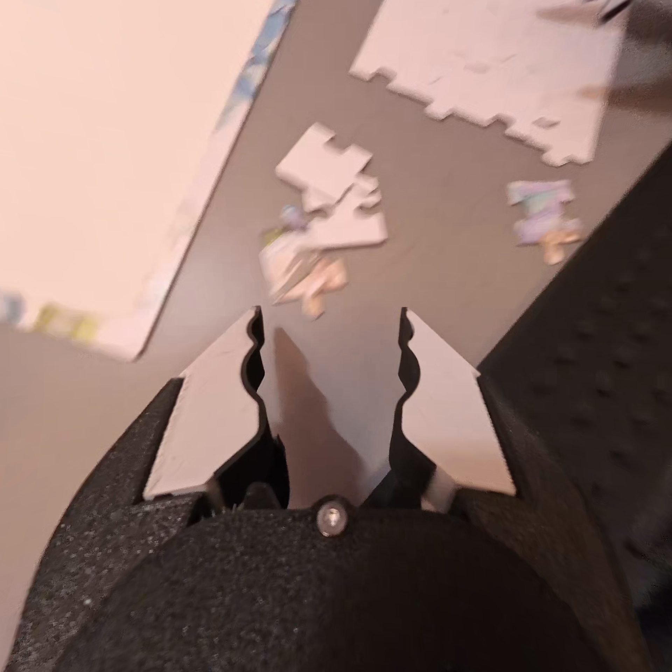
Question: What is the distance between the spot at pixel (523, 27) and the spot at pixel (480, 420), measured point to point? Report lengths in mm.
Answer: approx. 331 millimeters

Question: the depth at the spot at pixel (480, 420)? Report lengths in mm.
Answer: approx. 75 millimeters

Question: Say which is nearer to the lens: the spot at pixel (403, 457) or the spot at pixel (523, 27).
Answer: the spot at pixel (403, 457)

